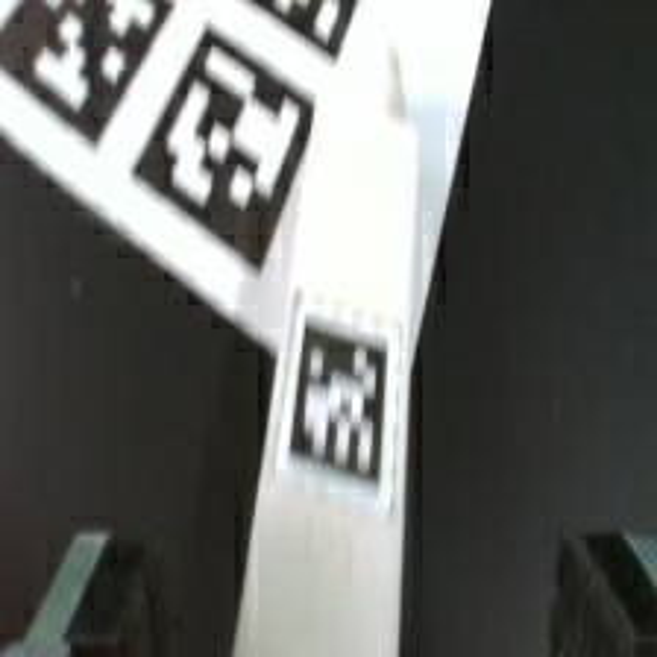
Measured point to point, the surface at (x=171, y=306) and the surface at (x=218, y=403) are 0.024m apart.
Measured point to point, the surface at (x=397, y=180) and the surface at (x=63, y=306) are 0.099m apart.
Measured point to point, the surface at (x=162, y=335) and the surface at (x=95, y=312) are 0.020m apart.
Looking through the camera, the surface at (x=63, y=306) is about 0.136m away.
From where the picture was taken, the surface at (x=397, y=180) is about 0.123m away.
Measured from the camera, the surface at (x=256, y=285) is 0.145m away.
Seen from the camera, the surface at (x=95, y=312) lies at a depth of 0.137m.
